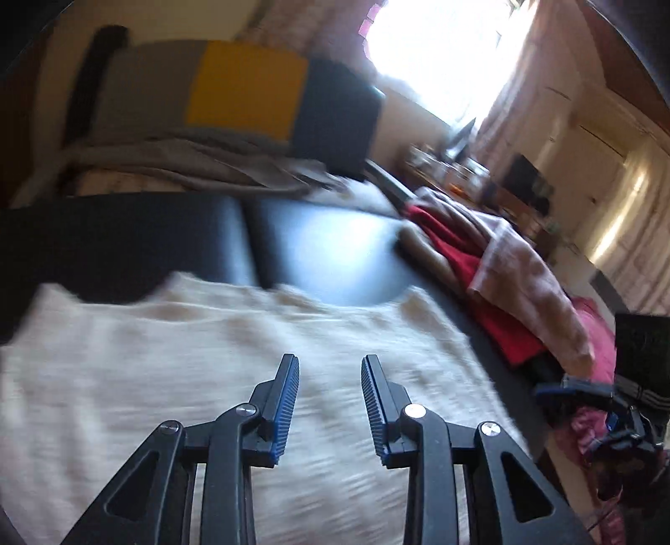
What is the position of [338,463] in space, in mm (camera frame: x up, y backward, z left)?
(-128, -158, -6)

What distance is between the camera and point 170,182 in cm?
53.2

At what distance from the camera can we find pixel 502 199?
178.5 cm

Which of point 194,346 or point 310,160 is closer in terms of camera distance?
point 194,346

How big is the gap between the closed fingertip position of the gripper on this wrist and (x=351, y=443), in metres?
0.095

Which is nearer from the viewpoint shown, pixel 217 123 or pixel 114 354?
pixel 114 354

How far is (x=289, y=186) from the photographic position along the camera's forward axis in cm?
68.0

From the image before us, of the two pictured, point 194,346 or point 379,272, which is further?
point 379,272

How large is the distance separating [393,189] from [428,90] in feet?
3.019

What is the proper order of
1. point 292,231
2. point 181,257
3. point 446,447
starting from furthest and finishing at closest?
point 292,231 → point 181,257 → point 446,447

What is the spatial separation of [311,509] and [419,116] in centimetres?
170.5

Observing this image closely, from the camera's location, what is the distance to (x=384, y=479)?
0.156 meters

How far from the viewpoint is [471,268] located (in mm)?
437

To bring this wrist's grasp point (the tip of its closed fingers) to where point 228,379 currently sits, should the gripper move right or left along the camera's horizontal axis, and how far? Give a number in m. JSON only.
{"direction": "left", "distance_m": 0.079}

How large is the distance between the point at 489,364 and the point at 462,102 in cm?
180.9

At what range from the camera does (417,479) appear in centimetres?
4.9

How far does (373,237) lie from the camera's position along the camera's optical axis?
1.556 ft

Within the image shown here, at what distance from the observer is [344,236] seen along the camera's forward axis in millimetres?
434

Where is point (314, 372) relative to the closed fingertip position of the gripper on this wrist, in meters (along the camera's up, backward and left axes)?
(-0.035, -0.080, 0.013)

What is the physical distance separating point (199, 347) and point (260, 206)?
0.298 m

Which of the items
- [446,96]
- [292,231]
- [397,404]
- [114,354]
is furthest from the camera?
[446,96]

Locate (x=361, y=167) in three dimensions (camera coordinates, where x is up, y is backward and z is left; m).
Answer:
(0.535, -1.016, -0.137)

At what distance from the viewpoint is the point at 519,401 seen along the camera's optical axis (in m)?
0.291

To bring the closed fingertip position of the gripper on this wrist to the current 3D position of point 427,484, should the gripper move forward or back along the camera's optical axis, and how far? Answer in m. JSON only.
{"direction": "back", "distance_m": 0.085}

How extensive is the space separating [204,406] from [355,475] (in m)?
0.123

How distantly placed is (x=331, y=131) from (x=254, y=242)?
77.8 cm

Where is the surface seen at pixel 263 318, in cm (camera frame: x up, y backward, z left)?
(-2.6, -23.4, 6.3)
